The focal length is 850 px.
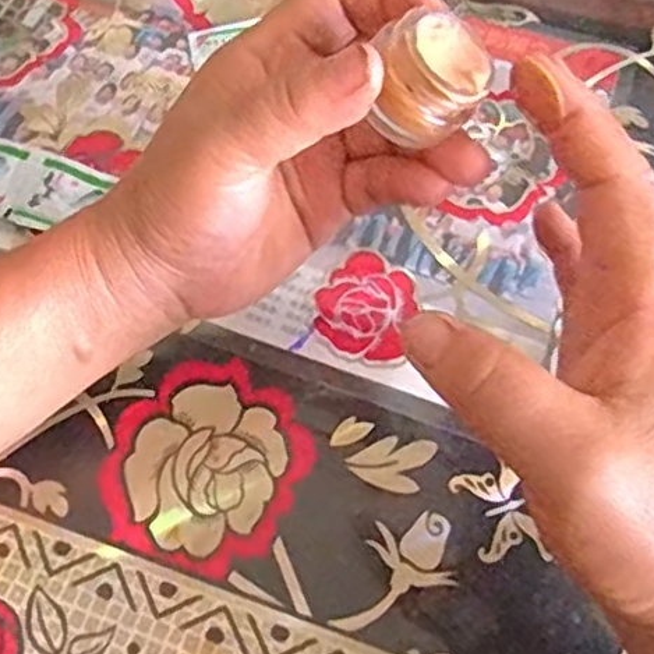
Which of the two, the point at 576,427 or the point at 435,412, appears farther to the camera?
the point at 435,412

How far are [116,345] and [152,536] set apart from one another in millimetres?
74

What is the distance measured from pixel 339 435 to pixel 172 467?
0.064 meters

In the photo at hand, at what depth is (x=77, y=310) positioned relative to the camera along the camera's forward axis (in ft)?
0.866

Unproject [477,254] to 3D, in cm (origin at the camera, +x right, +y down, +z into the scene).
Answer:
(6.2, -3.1, 36.3)

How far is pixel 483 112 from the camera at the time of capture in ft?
1.293

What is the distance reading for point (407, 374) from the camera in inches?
13.30

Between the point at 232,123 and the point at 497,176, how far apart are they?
0.181 m

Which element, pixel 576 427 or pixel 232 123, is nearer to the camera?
pixel 576 427

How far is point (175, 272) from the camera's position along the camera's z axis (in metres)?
0.262

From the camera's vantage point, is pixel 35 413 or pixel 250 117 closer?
pixel 250 117

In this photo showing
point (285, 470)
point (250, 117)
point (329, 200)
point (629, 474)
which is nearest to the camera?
point (629, 474)

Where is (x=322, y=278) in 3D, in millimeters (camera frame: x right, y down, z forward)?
(-2, -21, 355)

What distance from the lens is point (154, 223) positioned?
0.248 meters

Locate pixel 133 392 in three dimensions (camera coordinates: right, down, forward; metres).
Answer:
(-0.076, 0.025, 0.332)

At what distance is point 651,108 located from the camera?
0.398 metres

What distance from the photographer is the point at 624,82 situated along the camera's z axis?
0.407 m

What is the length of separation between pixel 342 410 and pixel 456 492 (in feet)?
0.166

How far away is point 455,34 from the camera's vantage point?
0.752 feet

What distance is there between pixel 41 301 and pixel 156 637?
0.397 feet

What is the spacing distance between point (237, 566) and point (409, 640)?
62 mm

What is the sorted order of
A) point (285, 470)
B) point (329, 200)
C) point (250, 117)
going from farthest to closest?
1. point (285, 470)
2. point (329, 200)
3. point (250, 117)

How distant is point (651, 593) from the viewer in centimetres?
21.2
